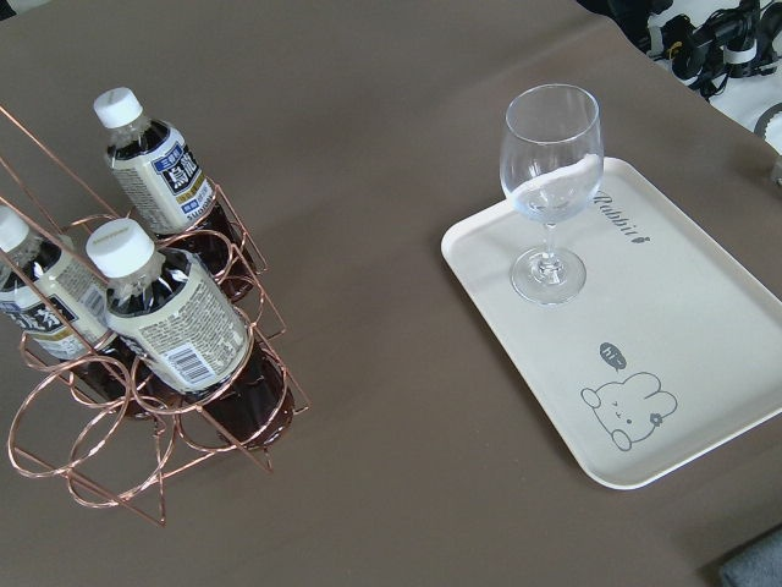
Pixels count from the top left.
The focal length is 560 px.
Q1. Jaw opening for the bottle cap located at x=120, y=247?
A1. 3.2 centimetres

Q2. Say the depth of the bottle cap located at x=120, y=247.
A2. 31.8 centimetres

